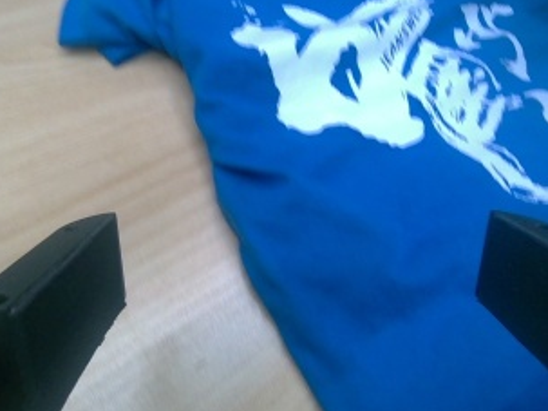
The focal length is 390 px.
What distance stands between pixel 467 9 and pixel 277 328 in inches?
9.57

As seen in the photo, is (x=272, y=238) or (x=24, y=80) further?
(x=24, y=80)

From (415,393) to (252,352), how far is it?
57mm

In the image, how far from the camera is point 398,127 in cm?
19.7

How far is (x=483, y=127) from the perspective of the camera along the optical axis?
8.11 inches

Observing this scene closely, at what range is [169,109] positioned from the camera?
0.621ft

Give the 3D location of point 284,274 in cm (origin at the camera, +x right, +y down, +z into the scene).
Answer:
(0.4, 2.6, 14.8)

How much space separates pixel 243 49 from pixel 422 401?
16.4 centimetres

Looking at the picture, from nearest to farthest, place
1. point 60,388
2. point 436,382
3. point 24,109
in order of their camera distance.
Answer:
point 60,388
point 436,382
point 24,109

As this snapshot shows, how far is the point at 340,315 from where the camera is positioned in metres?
0.14

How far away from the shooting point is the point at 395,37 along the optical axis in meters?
0.23

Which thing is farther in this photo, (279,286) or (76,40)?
(76,40)

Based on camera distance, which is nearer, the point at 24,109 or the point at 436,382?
the point at 436,382

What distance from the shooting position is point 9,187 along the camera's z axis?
15.6cm

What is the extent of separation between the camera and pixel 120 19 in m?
0.19

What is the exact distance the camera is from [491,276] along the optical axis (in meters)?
0.09

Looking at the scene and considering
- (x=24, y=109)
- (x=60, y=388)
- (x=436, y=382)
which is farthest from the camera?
(x=24, y=109)

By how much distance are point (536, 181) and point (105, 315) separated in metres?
0.20

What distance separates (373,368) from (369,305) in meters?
0.02

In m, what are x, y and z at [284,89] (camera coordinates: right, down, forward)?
(0.005, -0.056, 0.190)

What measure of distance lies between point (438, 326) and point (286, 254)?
0.206 ft

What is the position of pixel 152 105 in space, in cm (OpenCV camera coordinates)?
(-5.9, -4.9, 18.9)

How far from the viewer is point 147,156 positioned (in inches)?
6.83
